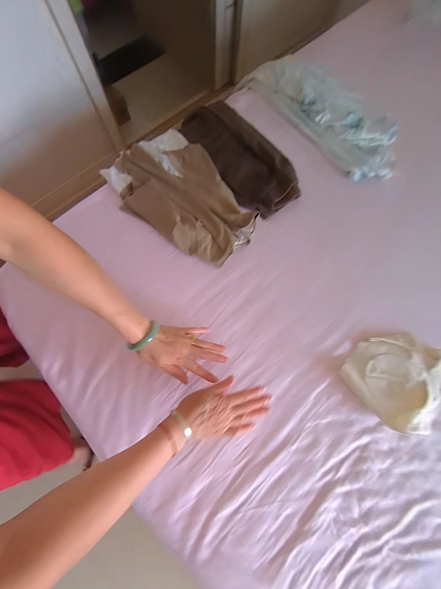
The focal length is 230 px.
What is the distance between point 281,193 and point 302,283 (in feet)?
0.76

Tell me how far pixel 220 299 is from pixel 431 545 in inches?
23.70

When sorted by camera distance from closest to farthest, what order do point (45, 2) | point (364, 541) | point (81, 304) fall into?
point (81, 304) < point (364, 541) < point (45, 2)

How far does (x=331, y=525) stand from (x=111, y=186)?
0.87 metres

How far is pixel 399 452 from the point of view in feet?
1.53

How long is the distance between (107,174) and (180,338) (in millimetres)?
469

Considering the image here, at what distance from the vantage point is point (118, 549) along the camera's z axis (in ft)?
2.61

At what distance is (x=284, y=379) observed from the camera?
1.646 feet

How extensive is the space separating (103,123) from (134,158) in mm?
440

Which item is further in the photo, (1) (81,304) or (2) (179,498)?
(2) (179,498)

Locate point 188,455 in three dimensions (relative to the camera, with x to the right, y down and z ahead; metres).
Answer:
(-0.062, 0.312, 0.452)

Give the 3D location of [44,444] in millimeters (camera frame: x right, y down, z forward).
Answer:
(-481, 409, 635)

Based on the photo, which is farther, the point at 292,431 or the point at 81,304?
the point at 292,431

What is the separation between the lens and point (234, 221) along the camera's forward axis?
21.95 inches

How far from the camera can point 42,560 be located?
0.21 meters

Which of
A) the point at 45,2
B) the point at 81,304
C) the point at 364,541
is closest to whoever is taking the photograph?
the point at 81,304

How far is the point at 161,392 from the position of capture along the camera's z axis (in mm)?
483

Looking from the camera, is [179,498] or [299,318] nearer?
[179,498]

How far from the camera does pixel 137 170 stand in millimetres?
600

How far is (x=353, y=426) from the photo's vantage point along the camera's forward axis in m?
0.47

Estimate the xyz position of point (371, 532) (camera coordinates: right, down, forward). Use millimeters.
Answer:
(281, 442, 433)

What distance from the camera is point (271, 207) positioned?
573 millimetres

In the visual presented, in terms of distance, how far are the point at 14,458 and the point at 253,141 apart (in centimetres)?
98.7
